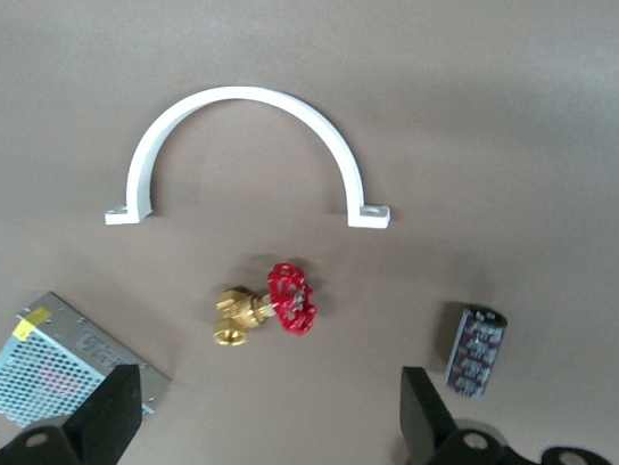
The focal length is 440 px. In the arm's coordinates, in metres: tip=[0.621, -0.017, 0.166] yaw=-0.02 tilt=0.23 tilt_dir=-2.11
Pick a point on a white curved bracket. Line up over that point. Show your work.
White curved bracket: at (364, 215)
Going straight down, the gripper lands at: (310, 241)
Offset right in the picture ≈ 0.038 m
Offset up in the picture ≈ 0.028 m
Picture right, in the arm's axes = (cos(yaw), sin(yaw)) = (cos(-0.02), sin(-0.02)) = (1.000, -0.020)
Picture up, in the arm's axes = (-sin(yaw), cos(yaw)) = (0.020, 1.000)
Move = offset right · picture right + offset up · picture up = 0.038 · (1.000, -0.020) + 0.028 · (0.020, 1.000) = (0.039, 0.027) m
Goal = tip + move = (0.621, -0.017) + (0.039, 0.027) = (0.660, 0.010) m
Distance to move = √(0.039² + 0.027²) = 0.047 m
Lined up already (within 0.02 m)? 0.047 ≥ 0.02, so no
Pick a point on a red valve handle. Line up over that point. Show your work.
Red valve handle: at (290, 293)
Going straight down, the gripper lands at: (310, 241)
Offset right in the picture ≈ -0.010 m
Offset up in the picture ≈ -0.025 m
Picture right, in the arm's axes = (cos(yaw), sin(yaw)) = (cos(-0.02), sin(-0.02)) = (1.000, -0.020)
Picture up, in the arm's axes = (-sin(yaw), cos(yaw)) = (0.020, 1.000)
Move = offset right · picture right + offset up · picture up = -0.010 · (1.000, -0.020) + (-0.025) · (0.020, 1.000) = (-0.011, -0.025) m
Goal = tip + move = (0.621, -0.017) + (-0.011, -0.025) = (0.610, -0.042) m
Distance to move = √((-0.011)² + (-0.025)²) = 0.027 m
Lined up already (within 0.02 m)? 0.027 ≥ 0.02, so no
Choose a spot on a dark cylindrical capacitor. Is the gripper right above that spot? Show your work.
Dark cylindrical capacitor: at (483, 326)
Going straight down, the gripper lands at: (310, 241)
Offset right in the picture ≈ 0.121 m
Offset up in the picture ≈ -0.050 m
Picture right, in the arm's axes = (cos(yaw), sin(yaw)) = (cos(-0.02), sin(-0.02)) = (1.000, -0.020)
Picture up, in the arm's axes = (-sin(yaw), cos(yaw)) = (0.020, 1.000)
Move = offset right · picture right + offset up · picture up = 0.121 · (1.000, -0.020) + (-0.050) · (0.020, 1.000) = (0.120, -0.052) m
Goal = tip + move = (0.621, -0.017) + (0.120, -0.052) = (0.741, -0.069) m
Distance to move = √(0.120² + (-0.052)²) = 0.131 m
Lined up (within 0.02 m)? 0.131 ≥ 0.02, so no
